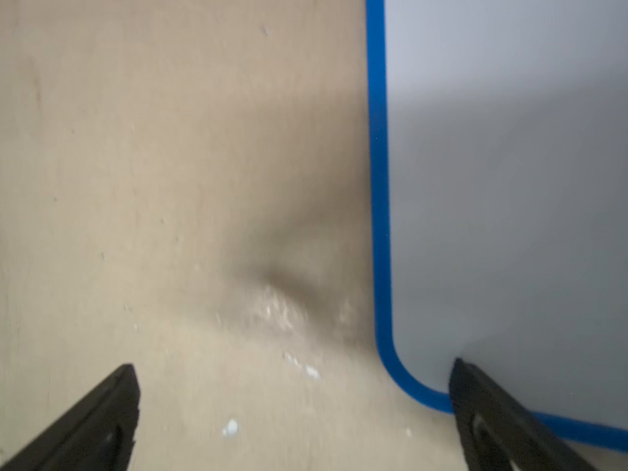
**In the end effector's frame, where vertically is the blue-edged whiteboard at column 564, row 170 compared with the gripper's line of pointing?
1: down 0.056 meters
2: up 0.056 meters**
2

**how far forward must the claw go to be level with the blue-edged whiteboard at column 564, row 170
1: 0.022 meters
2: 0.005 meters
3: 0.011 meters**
1

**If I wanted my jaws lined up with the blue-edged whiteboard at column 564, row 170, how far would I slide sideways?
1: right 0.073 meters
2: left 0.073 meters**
1

